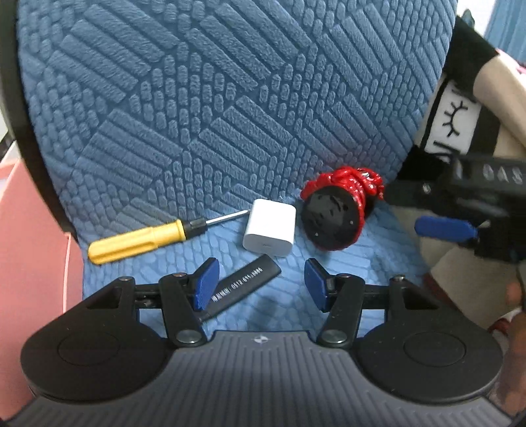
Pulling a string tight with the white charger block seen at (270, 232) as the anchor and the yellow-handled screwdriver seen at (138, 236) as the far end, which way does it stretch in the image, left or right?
left
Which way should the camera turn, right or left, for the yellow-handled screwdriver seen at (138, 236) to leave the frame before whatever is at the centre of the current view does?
right
